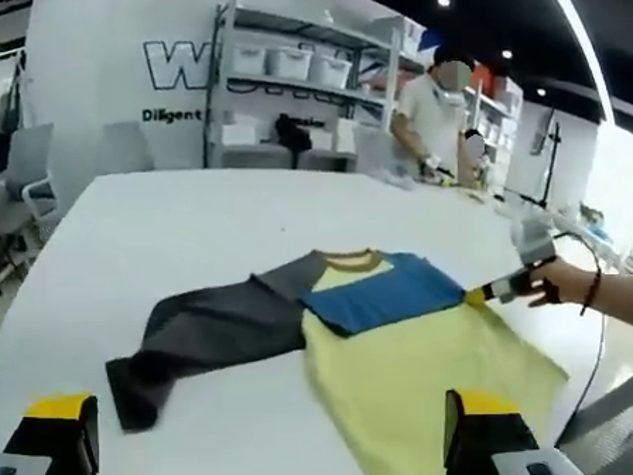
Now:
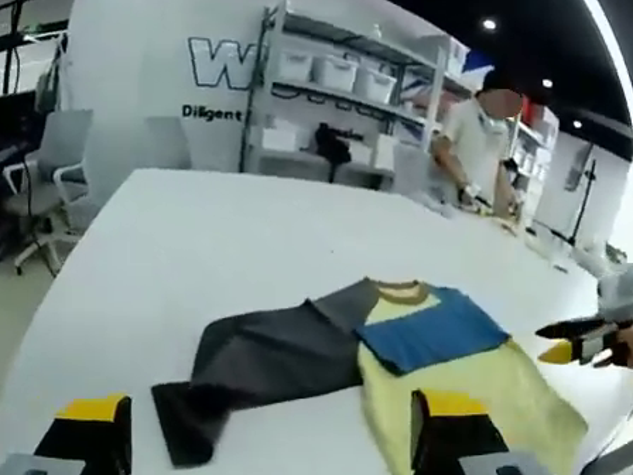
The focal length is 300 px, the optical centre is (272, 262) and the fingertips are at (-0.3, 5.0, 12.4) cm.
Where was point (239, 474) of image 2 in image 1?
[185, 437]
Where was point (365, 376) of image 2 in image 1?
[308, 340]
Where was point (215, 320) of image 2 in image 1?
[163, 299]
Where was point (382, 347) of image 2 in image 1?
[328, 311]
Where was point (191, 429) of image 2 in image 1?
[136, 395]
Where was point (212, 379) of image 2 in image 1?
[158, 350]
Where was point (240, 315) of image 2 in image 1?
[187, 293]
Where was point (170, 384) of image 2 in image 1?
[121, 359]
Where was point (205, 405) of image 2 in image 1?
[150, 373]
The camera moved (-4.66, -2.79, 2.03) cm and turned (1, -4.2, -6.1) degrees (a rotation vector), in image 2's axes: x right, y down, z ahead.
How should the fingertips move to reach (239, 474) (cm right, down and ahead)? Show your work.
Match in image 1: (185, 437)
Lens distortion: too large to triangulate
Depth ~ 19.3 cm
Right of the camera ~ -2.6 cm
Down from the camera ~ 16.7 cm
From the fingertips = (right, down, depth) - fingertips = (-2.6, 16.7, 19.3) - (-0.3, 5.0, 12.4) = (-2.3, 11.7, 6.9) cm
Between the fingers? no
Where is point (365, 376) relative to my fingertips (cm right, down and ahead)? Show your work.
Match in image 1: (308, 340)
Lens distortion: too large to triangulate
Depth ~ 29.4 cm
Right of the camera ~ 9.9 cm
Down from the camera ~ 12.2 cm
From the fingertips = (right, down, depth) - fingertips = (9.9, 12.2, 29.4) - (-0.3, 5.0, 12.4) = (10.2, 7.2, 17.0) cm
Between the fingers? no
